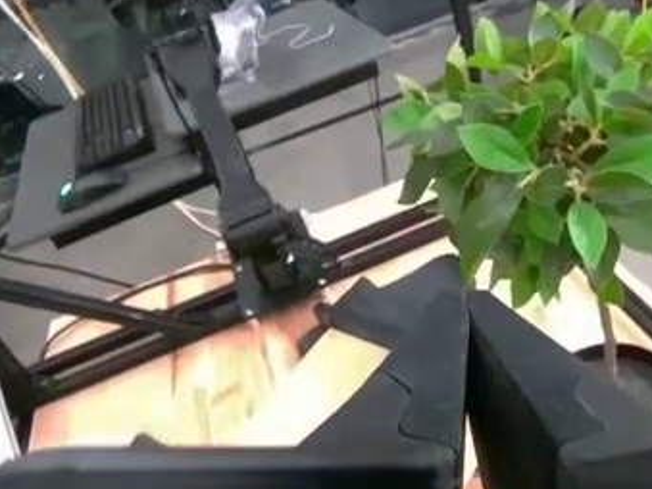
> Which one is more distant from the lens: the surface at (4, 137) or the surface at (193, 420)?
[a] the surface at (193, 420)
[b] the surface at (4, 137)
b
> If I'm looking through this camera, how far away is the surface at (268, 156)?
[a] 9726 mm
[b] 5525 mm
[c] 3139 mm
c
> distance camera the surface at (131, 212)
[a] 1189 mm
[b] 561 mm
a
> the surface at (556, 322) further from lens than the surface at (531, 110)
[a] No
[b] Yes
b
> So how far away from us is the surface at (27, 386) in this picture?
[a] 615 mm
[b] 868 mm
b
